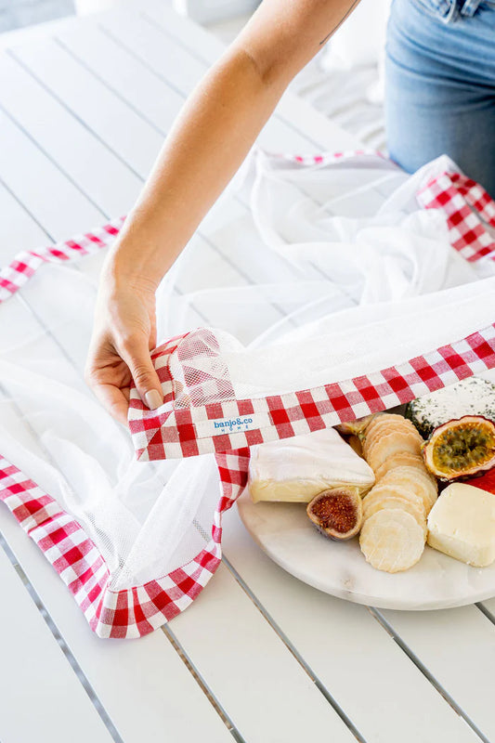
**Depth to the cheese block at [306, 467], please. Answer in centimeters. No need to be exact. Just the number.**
103

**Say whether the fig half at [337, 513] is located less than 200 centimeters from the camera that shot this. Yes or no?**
yes

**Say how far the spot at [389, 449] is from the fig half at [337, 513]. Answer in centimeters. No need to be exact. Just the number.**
8

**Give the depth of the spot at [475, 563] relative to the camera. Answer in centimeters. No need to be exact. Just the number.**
98

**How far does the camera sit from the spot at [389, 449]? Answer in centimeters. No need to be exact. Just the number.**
105

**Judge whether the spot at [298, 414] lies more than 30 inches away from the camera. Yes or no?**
yes

